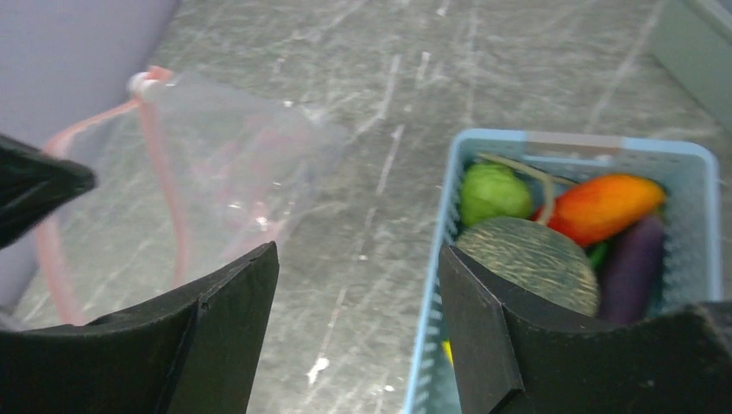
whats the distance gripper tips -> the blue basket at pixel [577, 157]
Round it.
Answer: 11 inches
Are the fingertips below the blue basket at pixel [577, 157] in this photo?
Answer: yes
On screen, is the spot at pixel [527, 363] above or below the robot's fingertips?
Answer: below
